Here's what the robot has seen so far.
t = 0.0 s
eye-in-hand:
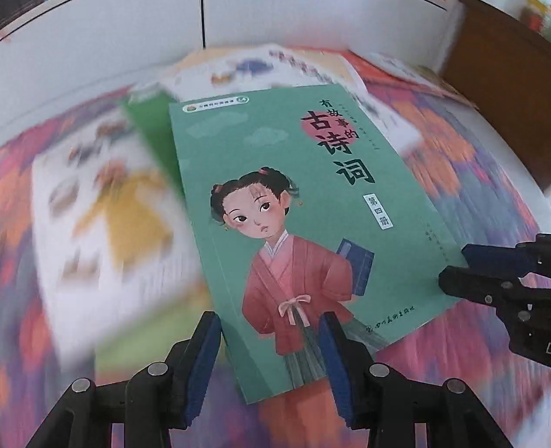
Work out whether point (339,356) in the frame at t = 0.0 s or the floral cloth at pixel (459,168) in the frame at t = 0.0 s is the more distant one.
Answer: Probably the floral cloth at pixel (459,168) in the frame at t = 0.0 s.
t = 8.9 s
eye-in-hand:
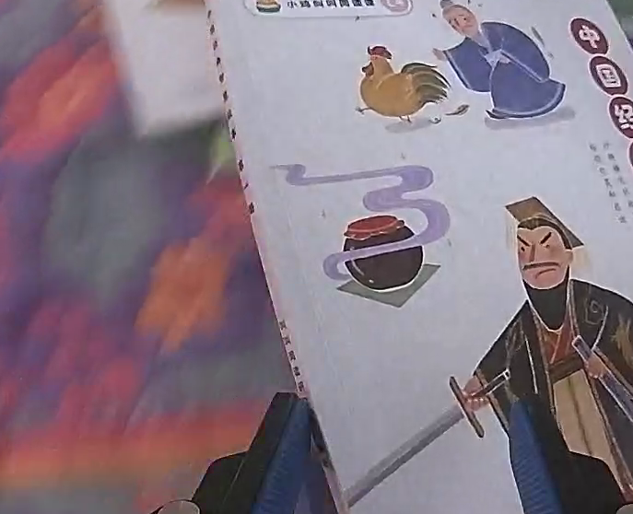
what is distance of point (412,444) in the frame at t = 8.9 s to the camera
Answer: Roughly 137 millimeters.
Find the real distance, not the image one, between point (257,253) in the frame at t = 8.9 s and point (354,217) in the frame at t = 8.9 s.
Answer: About 28 millimeters, straight-line.
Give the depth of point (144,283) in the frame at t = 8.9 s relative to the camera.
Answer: Approximately 147 millimeters.
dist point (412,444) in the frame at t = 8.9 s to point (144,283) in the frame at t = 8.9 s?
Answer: I get 81 millimeters.
